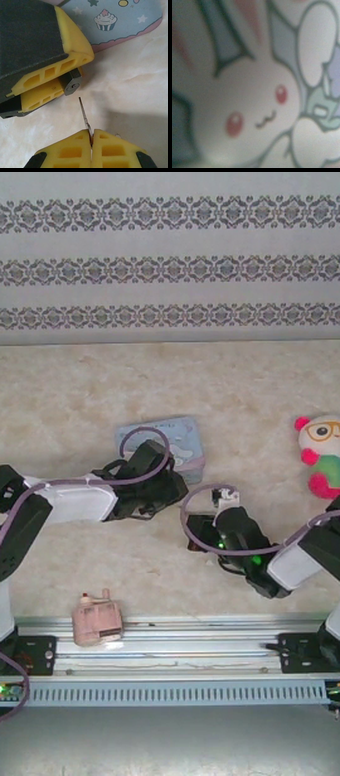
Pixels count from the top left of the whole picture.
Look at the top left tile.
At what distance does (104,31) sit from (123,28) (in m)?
0.016

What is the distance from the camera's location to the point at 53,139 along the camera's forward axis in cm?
13.5

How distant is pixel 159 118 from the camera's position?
3.29 inches

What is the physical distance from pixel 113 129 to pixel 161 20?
0.306ft

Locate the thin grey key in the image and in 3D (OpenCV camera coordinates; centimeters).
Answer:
[83,113], at (0.0, 2.5, 11.7)

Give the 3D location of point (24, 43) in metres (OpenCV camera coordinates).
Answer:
(-0.029, -0.020, 0.069)

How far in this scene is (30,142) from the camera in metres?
0.156

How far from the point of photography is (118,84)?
11.2 cm

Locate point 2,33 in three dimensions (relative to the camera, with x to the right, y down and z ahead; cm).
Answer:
(-3.9, -2.4, 6.7)

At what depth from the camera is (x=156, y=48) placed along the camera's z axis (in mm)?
101

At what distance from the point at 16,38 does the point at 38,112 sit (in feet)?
0.387

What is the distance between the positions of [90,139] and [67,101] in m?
0.070

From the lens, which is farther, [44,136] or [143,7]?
[44,136]

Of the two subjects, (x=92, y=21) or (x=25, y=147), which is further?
(x=25, y=147)

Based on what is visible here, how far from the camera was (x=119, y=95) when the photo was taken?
4.20 inches

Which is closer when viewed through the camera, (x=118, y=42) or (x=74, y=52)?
(x=74, y=52)

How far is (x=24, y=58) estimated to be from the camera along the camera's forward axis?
66 mm

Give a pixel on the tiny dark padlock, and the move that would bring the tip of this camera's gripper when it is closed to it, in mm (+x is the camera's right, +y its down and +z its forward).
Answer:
[71, 83], offset (-13, -36, 12)

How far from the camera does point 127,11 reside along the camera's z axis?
10.2 cm
